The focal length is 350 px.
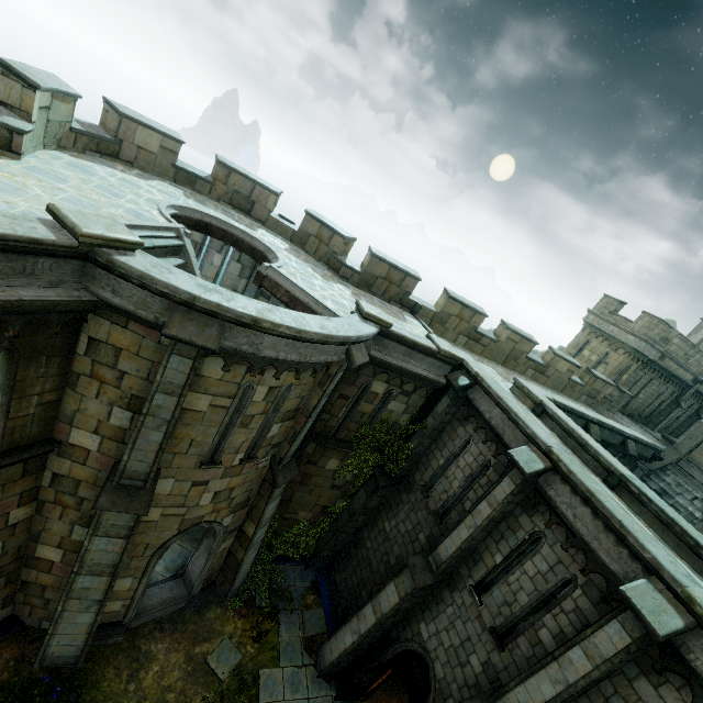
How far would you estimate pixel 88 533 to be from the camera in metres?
7.51

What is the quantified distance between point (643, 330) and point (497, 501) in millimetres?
18550

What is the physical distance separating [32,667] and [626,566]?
1352cm

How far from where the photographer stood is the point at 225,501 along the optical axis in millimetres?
9602

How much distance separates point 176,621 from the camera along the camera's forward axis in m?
11.0

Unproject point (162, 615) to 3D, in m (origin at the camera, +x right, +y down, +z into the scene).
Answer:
(-5.89, 8.21, 10.92)

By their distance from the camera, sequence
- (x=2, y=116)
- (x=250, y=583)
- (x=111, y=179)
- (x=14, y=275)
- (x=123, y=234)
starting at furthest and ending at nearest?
(x=250, y=583) → (x=111, y=179) → (x=2, y=116) → (x=123, y=234) → (x=14, y=275)

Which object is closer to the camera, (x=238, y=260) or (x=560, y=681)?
(x=560, y=681)

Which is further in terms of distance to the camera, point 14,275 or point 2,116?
point 2,116

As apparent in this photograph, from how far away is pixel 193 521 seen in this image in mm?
9234

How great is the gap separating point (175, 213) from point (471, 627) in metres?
13.7

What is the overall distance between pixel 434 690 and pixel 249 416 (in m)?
8.48

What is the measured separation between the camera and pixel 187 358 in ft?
21.0

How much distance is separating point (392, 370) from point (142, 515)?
7.49 m

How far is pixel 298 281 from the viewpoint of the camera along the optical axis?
10.1m

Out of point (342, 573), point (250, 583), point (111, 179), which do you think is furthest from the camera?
point (342, 573)

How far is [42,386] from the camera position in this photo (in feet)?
21.1

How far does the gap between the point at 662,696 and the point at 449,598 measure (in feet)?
15.4

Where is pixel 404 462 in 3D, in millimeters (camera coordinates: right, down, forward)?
(1870, 3913, 12336)

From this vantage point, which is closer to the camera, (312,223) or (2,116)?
(2,116)

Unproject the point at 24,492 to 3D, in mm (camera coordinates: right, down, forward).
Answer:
(-6885, 2974, 7406)

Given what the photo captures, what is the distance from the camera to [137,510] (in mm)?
7508

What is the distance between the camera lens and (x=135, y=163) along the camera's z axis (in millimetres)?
11305
